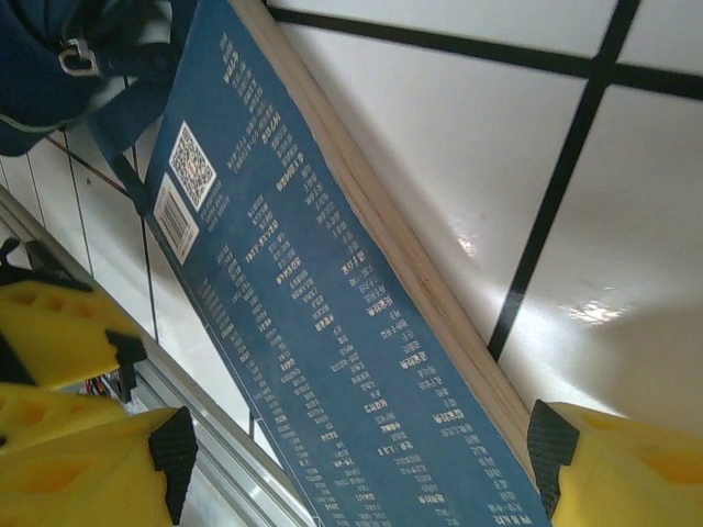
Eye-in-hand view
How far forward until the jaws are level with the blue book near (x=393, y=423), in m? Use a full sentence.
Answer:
The forward offset of the blue book near (x=393, y=423) from the gripper's fingertips along the gripper's pointing direction is 0.028 m.
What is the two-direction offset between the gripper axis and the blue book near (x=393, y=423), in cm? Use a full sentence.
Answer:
To center the blue book near (x=393, y=423) on the tool axis, the gripper moves 1.1 cm to the right and 2.8 cm down.
